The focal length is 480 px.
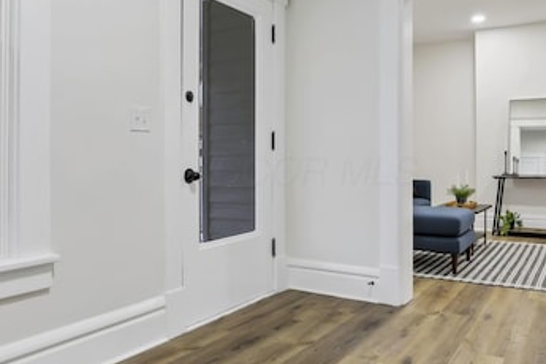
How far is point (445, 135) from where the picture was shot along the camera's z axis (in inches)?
268

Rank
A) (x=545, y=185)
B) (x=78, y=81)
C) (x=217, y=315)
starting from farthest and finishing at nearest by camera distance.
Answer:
(x=545, y=185)
(x=217, y=315)
(x=78, y=81)

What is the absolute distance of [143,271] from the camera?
2.50 meters

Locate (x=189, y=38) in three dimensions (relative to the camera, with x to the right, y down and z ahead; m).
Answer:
(-0.46, -0.81, 2.73)

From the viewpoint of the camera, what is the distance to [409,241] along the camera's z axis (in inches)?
126

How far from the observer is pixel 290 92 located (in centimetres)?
350

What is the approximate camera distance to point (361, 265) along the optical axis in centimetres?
326

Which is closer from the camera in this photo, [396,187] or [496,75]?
[396,187]

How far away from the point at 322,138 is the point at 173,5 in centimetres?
134

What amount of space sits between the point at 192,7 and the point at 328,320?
6.53 feet

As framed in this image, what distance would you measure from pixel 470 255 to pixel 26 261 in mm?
3840

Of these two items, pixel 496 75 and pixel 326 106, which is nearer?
pixel 326 106

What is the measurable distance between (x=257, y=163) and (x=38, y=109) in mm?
1542

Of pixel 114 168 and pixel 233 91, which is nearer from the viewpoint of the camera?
pixel 114 168

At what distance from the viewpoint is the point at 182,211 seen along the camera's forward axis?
270 centimetres

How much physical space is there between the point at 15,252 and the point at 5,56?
769mm

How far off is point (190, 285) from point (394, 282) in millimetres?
1305

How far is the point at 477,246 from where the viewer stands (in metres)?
5.20

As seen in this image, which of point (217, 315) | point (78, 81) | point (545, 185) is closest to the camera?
point (78, 81)

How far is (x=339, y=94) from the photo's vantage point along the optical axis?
330 cm

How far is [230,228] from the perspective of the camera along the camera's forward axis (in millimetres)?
3098

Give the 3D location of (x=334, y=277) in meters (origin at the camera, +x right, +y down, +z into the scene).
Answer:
(0.45, 0.67, 3.36)

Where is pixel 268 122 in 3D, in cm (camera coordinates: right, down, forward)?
(-2, -42, 337)
